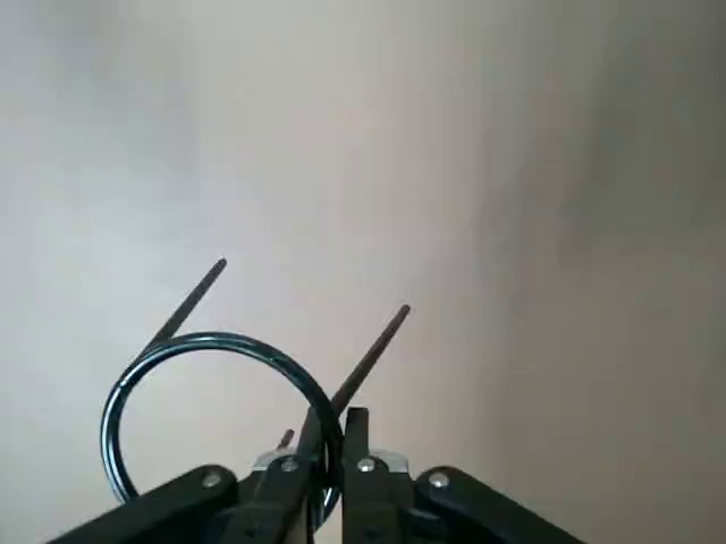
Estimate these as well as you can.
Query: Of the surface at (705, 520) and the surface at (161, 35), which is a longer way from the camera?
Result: I'd go with the surface at (705, 520).
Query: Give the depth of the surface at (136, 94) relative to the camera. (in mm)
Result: Maybe 329 mm.
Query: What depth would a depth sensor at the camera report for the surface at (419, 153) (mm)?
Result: Roughly 323 mm from the viewpoint.
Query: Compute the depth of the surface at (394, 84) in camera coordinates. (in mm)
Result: The depth is 312 mm.
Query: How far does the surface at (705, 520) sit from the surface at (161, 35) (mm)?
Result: Estimated: 591 mm.
